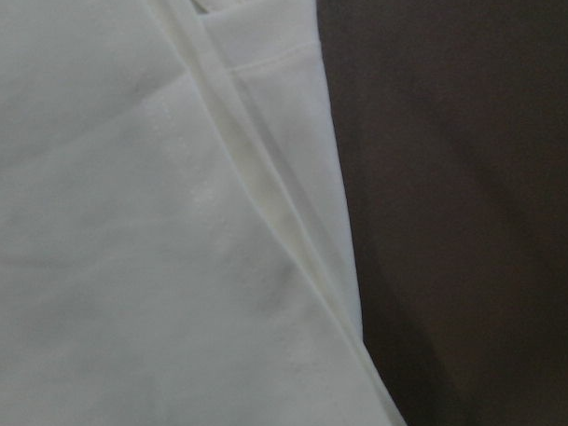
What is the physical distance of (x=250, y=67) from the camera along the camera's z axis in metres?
0.145

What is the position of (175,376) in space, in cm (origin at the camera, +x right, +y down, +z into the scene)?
(-3.5, 5.3, 14.0)

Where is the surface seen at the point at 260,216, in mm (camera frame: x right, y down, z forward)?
(-8, 1, 144)

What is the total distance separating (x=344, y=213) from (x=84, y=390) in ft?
0.342

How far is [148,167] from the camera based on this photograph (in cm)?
14.6

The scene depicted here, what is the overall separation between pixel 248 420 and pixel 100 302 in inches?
2.45

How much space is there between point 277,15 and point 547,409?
158mm

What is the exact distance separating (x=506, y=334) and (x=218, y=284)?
0.097 meters

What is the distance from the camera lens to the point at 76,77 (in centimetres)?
14.7

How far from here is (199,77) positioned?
0.480ft

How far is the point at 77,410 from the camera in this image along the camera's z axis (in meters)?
0.142

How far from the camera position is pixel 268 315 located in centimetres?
14.1

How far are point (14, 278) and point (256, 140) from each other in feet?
0.308

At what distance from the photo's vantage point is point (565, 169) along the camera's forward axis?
0.145 m

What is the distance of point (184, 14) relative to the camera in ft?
0.485

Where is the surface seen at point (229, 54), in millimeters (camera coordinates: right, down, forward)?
(-18, -54, 146)

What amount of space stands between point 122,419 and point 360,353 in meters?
0.081

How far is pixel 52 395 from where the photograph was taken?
14.2cm
